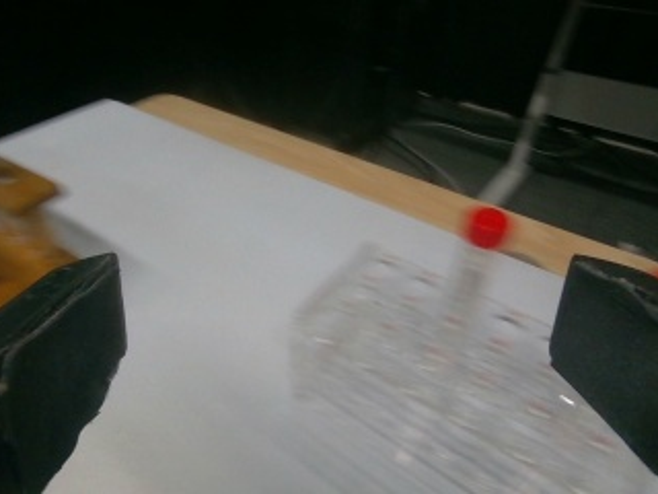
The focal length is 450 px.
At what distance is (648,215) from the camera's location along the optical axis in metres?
1.564

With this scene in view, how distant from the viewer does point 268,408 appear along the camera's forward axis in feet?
0.872

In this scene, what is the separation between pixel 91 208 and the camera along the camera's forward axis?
40.4cm

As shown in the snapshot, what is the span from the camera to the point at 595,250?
433mm

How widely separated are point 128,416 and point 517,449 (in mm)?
206

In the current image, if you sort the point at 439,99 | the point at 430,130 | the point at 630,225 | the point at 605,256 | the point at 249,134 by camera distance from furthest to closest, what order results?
1. the point at 439,99
2. the point at 430,130
3. the point at 630,225
4. the point at 249,134
5. the point at 605,256

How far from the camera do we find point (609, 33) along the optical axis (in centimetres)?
157.5

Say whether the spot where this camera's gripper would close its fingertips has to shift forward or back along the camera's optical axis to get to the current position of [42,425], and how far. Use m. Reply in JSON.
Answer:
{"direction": "back", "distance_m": 0.053}

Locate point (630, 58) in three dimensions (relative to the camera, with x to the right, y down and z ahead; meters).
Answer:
(1.011, -0.635, 1.588)

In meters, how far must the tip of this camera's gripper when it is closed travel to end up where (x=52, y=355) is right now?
0.065

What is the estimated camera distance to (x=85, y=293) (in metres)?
0.070

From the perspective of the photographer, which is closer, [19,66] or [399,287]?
[399,287]

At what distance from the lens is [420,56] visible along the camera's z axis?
1.844 metres

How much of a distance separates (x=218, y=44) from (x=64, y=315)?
1680mm

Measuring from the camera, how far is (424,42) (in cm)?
183.1

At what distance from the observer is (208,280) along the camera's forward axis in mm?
343

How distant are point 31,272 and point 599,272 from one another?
35.6 cm

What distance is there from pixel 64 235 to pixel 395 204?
31.8 centimetres

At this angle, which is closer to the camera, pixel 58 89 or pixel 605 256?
pixel 605 256

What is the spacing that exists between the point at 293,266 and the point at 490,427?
203 mm

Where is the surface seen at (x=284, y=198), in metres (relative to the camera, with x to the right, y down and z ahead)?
(-0.044, -0.047, 0.435)

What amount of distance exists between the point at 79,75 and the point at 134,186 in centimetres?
89.5

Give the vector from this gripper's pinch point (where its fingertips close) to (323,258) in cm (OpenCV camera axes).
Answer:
(-0.4, 0.3, 26.0)

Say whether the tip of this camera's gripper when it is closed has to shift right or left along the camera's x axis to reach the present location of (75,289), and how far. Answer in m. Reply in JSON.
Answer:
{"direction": "left", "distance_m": 0.040}

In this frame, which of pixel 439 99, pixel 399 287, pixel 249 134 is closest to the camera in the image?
pixel 399 287

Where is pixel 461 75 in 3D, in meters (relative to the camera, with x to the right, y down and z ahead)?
(0.605, -0.791, 2.107)

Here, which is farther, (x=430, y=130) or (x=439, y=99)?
(x=439, y=99)
